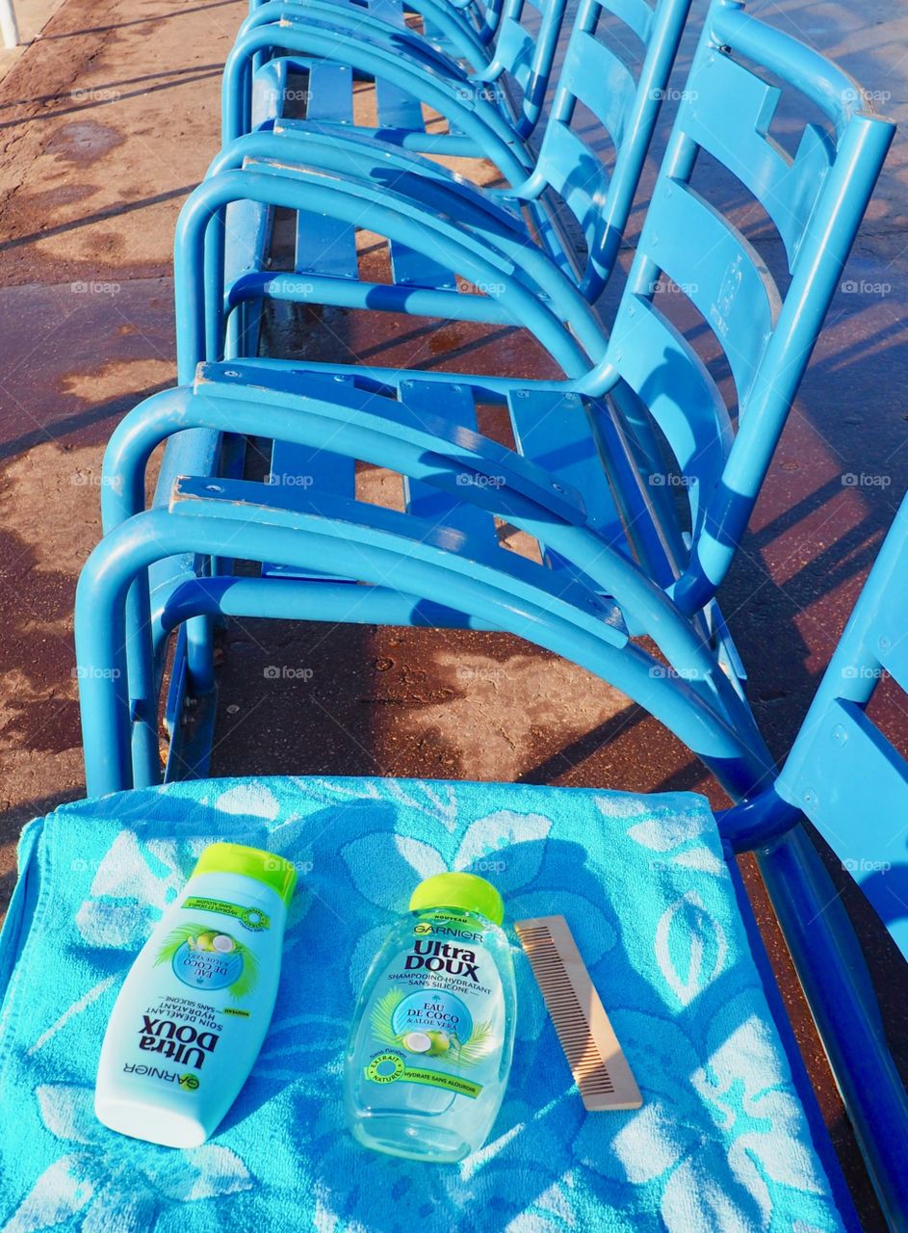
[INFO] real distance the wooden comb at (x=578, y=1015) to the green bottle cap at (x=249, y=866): 176 mm
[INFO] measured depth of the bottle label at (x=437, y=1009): 785 mm
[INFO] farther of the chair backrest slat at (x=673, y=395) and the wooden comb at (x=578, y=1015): the chair backrest slat
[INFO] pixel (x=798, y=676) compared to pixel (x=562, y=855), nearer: pixel (x=562, y=855)
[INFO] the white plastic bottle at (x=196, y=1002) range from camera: 784 mm
